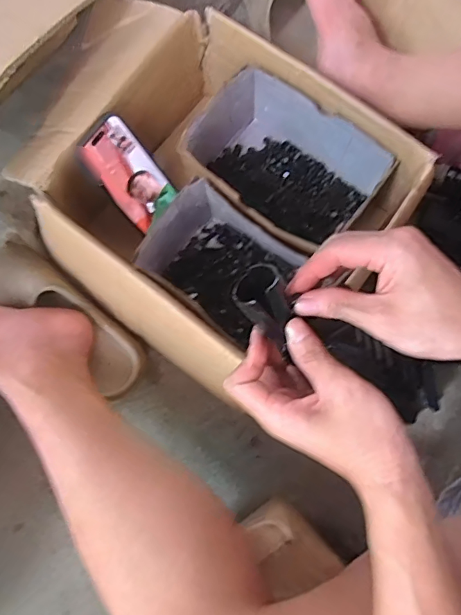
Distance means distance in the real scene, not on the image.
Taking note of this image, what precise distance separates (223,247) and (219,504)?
0.300m

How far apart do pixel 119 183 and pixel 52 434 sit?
0.919 feet

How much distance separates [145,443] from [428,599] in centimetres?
26.0

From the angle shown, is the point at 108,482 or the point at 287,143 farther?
the point at 287,143

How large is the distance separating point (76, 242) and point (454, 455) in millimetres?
478

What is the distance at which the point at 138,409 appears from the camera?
555 mm

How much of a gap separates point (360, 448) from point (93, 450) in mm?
240

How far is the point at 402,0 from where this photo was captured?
0.572m

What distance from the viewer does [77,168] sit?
49.5 cm

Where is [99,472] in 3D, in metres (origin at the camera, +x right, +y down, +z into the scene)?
(-0.113, 0.142, 0.403)

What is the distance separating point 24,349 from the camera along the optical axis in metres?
0.469

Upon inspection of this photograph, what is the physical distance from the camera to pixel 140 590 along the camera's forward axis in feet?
1.127

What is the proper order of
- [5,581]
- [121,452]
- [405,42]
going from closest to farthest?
[121,452]
[5,581]
[405,42]

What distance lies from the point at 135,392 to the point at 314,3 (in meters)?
0.507

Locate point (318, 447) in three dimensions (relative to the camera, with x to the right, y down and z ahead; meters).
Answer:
(0.059, 0.094, 0.315)

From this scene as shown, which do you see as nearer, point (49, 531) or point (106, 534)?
point (106, 534)

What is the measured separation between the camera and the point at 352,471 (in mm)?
308

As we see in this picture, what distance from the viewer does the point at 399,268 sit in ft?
0.983

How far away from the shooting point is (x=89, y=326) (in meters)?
0.520

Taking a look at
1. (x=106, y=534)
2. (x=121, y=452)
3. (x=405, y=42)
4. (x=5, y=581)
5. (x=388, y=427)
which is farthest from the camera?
(x=405, y=42)

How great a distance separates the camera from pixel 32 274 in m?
0.515

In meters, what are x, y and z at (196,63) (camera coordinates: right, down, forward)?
(-0.043, -0.307, 0.584)

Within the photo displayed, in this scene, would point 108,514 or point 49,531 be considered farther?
point 49,531
